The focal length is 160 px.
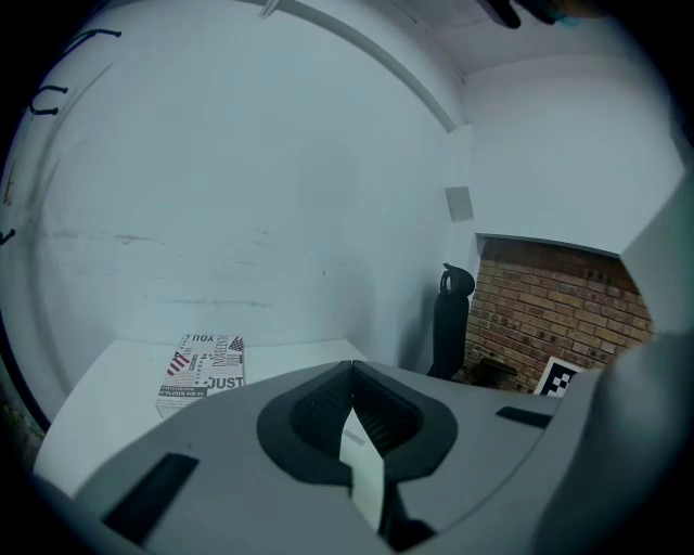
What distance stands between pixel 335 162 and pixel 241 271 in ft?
1.49

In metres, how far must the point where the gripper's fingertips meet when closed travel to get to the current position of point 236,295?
0.43

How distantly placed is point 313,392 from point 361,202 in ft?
1.99

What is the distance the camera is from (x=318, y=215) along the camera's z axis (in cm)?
48.9

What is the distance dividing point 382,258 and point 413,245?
0.23m

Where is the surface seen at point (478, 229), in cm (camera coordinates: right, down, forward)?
(85.8, -32.7, 89.4)

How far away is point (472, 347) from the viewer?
0.97 meters

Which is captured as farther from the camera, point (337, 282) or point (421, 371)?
point (421, 371)

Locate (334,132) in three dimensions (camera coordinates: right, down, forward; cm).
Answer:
(-4.8, -50.3, 45.4)

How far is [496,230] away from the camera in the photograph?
80.8cm

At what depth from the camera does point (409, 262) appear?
792 millimetres

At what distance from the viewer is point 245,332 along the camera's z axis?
42.4 centimetres

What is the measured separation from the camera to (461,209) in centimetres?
92.9

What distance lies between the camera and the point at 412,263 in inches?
31.88

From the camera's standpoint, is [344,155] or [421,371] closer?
[344,155]

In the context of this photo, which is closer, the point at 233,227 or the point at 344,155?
the point at 233,227

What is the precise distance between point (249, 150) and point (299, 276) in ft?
1.30

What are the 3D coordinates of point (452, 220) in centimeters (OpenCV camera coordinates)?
(74.2, -41.5, 102.2)

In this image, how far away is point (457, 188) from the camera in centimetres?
86.0

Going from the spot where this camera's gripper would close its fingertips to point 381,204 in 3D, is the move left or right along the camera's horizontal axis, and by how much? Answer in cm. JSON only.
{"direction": "right", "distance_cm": 12.4}

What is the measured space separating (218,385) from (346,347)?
1.343ft

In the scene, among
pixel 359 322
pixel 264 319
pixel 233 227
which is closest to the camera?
pixel 233 227

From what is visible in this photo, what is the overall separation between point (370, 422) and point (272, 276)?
0.44 meters

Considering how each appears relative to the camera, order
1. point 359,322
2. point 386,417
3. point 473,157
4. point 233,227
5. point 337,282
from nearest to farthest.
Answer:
point 386,417
point 233,227
point 337,282
point 359,322
point 473,157

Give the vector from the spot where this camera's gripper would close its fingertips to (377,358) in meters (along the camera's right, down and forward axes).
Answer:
(0.142, 0.356, 0.677)

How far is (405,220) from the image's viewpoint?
72.1cm

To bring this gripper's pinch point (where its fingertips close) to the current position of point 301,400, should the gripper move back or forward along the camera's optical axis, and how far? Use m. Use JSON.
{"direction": "back", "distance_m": 0.050}
